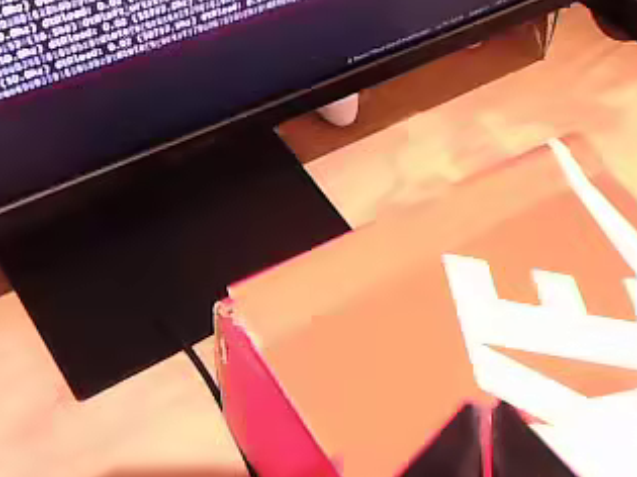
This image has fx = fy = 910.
Operator: Camera distance of the spot at pixel x=296, y=389?
(a) 38.8 cm (b) 59.9 cm
Robot: (a)
Operator: How far apart, point to point, are the spot at pixel x=296, y=389 and the spot at pixel x=201, y=348?
(a) 15.1 cm (b) 10.7 cm (c) 7.6 cm (d) 21.3 cm
Robot: (a)
Operator: Relative to the camera, is the spot at pixel x=360, y=102 farther off than the spot at pixel x=263, y=37?
(a) No (b) Yes
Robot: (b)
Operator: Where along the depth axis is the spot at pixel x=352, y=304, counting from the camera?
(a) 20.2 cm (b) 41.5 cm (c) 85.0 cm
Robot: (b)
Operator: Tell me how far into the scene the spot at pixel x=348, y=328 sits, measured from the camera.
(a) 59.0 cm (b) 40.7 cm
Robot: (b)
Operator: If you measured straight from the spot at pixel x=348, y=328 to the spot at pixel x=360, y=102 with a ruler, what would you get?
(a) 9.1 cm (b) 5.1 cm (c) 16.1 cm (d) 28.5 cm
Robot: (d)
Operator: Give the depth of the spot at pixel x=241, y=134 relative to the camera.
(a) 30.4 cm (b) 12.0 cm (c) 19.2 cm (d) 48.4 cm
Robot: (d)
Operator: distance from camera to the spot at pixel x=201, y=348?
(a) 104.5 cm (b) 52.9 cm
Robot: (b)
